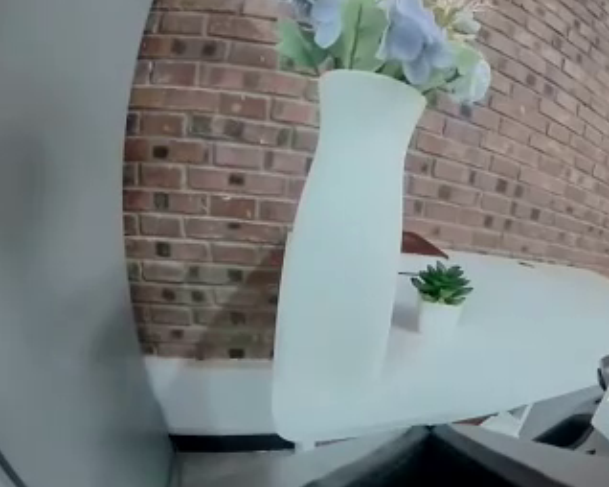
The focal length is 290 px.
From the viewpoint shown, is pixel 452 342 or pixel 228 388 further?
pixel 228 388

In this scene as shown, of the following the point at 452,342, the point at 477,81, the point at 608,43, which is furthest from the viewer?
the point at 608,43

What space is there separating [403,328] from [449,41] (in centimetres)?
30.1

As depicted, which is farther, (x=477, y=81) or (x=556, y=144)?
(x=556, y=144)

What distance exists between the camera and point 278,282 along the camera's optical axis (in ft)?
2.684

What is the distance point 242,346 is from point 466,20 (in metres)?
0.889

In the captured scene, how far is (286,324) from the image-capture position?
0.236m

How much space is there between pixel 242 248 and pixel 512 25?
0.998m

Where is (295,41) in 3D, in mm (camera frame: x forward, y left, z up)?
(213, 17, 153)

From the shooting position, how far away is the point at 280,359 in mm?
253

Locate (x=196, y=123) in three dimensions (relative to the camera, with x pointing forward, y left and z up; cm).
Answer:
(71.2, 26.4, 27.8)

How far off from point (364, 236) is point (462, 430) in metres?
0.142

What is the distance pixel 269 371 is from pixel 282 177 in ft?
1.781

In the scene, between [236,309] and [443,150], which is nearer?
[443,150]

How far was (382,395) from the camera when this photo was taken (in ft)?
0.722

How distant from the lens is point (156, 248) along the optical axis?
78.5 cm

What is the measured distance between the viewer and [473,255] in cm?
77.6

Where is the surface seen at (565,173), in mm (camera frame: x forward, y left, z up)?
(734, -875, 292)

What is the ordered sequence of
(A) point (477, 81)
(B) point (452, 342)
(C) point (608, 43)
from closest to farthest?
(A) point (477, 81) → (B) point (452, 342) → (C) point (608, 43)

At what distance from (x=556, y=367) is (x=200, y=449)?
109.9 cm

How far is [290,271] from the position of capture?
224 millimetres

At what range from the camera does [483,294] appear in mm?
466

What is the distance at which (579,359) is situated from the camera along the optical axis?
0.819ft
